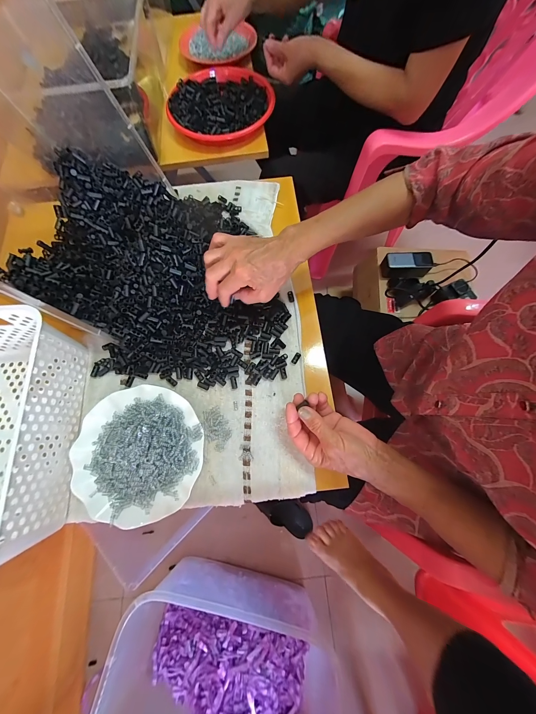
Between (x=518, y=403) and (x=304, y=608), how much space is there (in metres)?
0.766

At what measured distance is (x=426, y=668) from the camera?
379 mm

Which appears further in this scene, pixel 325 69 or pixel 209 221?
pixel 325 69

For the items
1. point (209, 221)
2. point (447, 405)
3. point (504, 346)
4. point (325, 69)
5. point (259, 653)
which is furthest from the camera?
point (259, 653)

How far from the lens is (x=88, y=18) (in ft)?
2.317

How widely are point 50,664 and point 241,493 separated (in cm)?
73.1

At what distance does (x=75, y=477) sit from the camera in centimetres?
34.5

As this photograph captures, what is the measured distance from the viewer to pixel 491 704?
0.883 feet

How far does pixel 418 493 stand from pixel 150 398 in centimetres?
38.8

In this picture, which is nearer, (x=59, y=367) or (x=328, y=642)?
(x=59, y=367)

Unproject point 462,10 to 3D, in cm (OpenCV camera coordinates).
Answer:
(37.7, -67.3, 48.0)

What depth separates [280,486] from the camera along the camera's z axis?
0.356 metres

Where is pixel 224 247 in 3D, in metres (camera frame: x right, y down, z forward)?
(-0.061, -0.153, 0.344)

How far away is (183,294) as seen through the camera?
41.8cm

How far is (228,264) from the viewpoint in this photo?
1.103ft

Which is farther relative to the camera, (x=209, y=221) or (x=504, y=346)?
(x=209, y=221)

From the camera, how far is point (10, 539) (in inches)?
10.60

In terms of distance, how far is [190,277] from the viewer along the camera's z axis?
1.338ft

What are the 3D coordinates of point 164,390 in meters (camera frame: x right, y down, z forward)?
(-0.159, 0.051, 0.380)

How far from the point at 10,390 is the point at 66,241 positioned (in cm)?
26.0

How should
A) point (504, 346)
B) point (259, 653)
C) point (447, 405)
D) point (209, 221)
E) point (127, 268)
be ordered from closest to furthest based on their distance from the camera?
point (504, 346), point (447, 405), point (127, 268), point (209, 221), point (259, 653)

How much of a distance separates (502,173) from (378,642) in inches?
40.81

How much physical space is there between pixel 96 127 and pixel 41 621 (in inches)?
43.15
